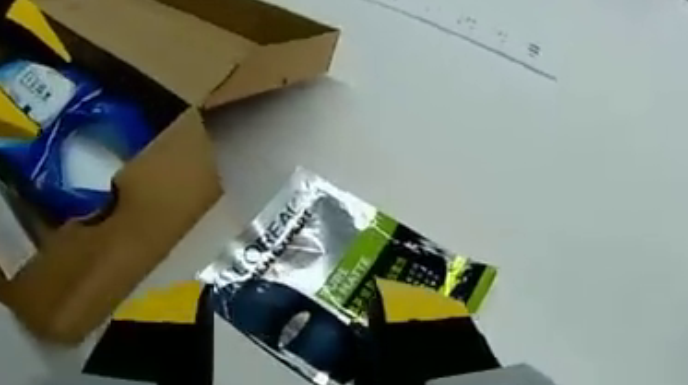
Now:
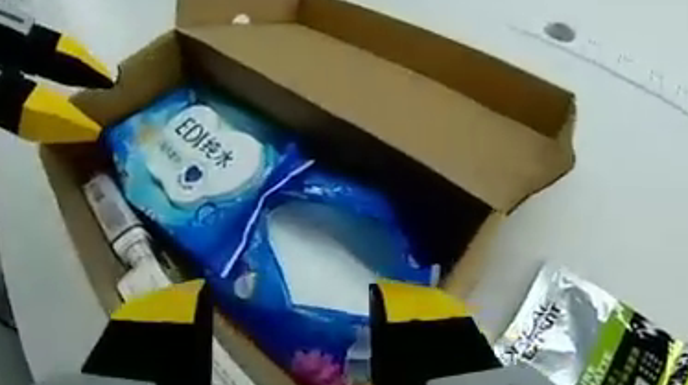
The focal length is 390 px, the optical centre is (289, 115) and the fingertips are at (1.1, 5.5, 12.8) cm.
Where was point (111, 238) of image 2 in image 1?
out of view
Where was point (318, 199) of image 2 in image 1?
[98, 116]
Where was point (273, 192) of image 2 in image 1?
[68, 113]
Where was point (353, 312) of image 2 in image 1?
[102, 189]
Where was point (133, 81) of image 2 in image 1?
out of view
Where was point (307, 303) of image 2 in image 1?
[76, 186]
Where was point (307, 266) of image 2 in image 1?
[83, 162]
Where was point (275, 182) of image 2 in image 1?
[70, 106]
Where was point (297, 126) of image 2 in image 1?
[92, 65]
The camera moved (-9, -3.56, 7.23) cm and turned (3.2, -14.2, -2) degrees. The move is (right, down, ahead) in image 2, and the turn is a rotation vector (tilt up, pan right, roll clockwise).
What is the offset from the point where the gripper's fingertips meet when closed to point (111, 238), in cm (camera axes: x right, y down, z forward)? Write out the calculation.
Match in image 1: out of view, so can't triangulate
Depth ~ 24.8 cm
Right of the camera ~ -12.7 cm
Down from the camera ~ 8.9 cm
Offset = (right, down, depth) - fingertips = (-12.7, 8.9, 24.8) - (1.1, 5.5, 12.8) = (-13.8, 3.4, 12.0) cm
Between the fingers? no
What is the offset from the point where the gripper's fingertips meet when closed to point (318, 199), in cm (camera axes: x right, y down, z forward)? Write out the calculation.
Match in image 1: (98, 116)
Lens distortion: too large to triangulate
Depth ~ 22.0 cm
Right of the camera ~ 1.7 cm
Down from the camera ~ 4.9 cm
Offset = (right, down, depth) - fingertips = (1.7, 4.9, 22.0) - (1.1, 5.5, 12.8) = (0.6, -0.6, 9.2) cm
Between the fingers? no
